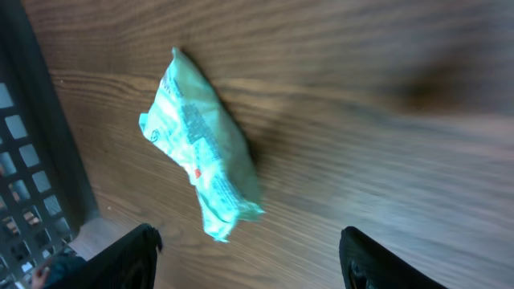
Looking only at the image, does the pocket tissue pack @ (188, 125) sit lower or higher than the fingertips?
higher
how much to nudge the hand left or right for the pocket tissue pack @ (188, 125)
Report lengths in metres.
0.040m left
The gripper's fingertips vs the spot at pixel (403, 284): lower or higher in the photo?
higher
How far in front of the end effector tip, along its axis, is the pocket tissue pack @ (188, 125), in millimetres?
approximately 75mm
